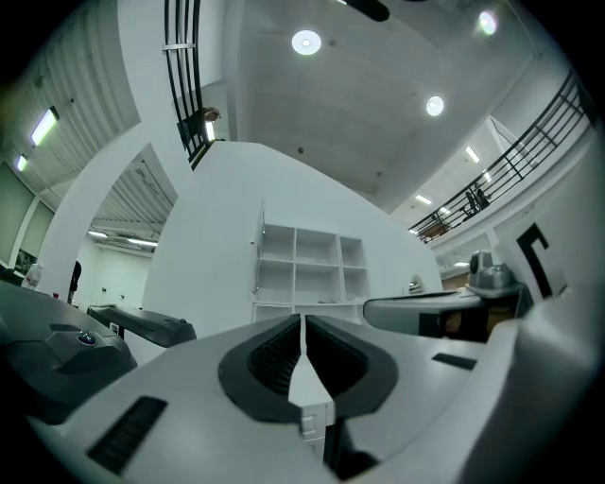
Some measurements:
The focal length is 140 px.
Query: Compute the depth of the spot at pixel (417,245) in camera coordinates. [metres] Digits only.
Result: 2.12
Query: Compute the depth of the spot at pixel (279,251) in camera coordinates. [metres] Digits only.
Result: 1.39
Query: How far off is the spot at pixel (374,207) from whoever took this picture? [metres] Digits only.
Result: 2.19
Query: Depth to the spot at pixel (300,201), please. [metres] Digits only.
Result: 1.79
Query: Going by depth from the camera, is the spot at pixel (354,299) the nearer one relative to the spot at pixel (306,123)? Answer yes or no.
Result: Yes
